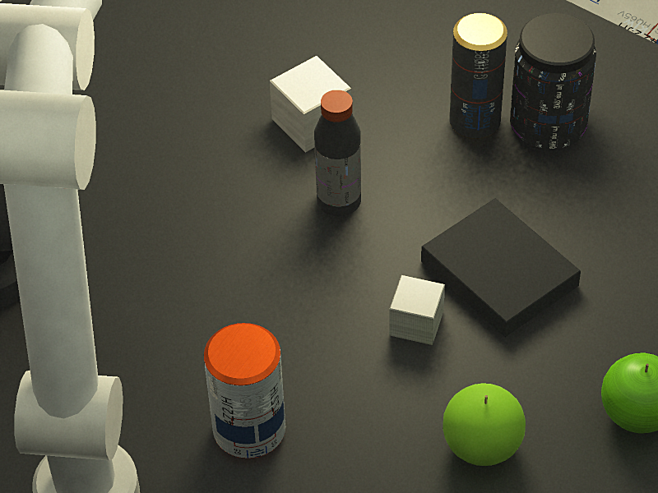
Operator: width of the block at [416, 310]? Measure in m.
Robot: 0.05 m.
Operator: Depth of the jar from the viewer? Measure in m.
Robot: 1.80 m.
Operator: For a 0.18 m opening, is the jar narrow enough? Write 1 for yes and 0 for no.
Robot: 1
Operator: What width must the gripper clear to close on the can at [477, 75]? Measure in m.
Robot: 0.05 m.
